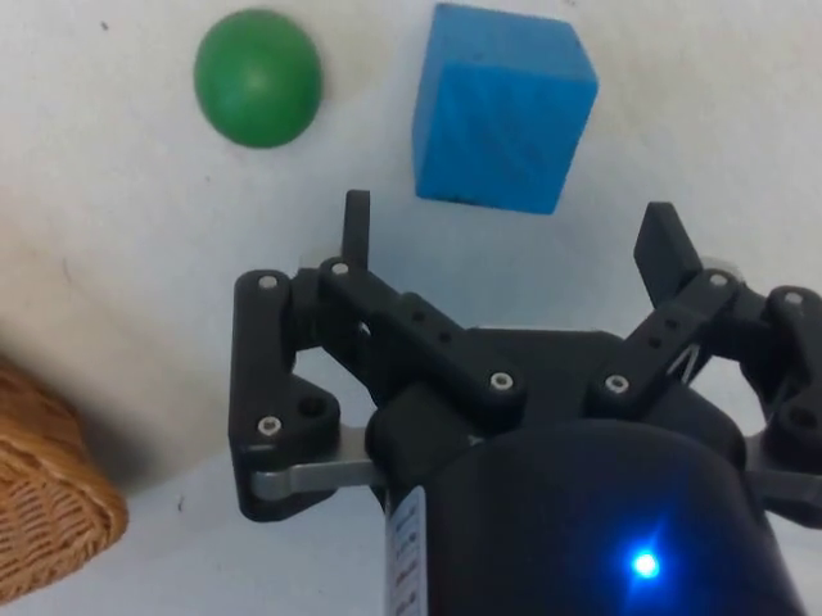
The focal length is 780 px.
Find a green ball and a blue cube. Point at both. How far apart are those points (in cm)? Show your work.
Green ball: pixel (258, 77), depth ≈ 24.5 cm
Blue cube: pixel (501, 108), depth ≈ 24.4 cm
Difference in the image plane ≈ 7.6 cm
Depth difference = 24.5 − 24.4 = 0.1 cm
Distance = √(difference in the image plane² + depth difference²) = √(7.6² + 0.1²) = 7.6 cm
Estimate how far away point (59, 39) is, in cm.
27.6
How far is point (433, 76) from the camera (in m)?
0.254
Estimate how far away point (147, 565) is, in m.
0.499
